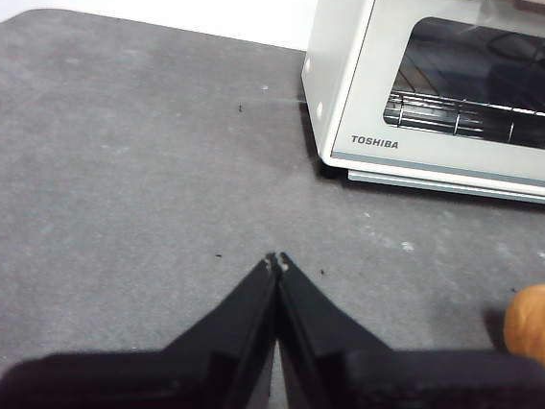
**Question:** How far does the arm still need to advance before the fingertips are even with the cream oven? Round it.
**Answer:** 0.24 metres.

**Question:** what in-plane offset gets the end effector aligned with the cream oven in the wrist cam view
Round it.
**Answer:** It needs 0.09 metres right and 0.02 metres up.

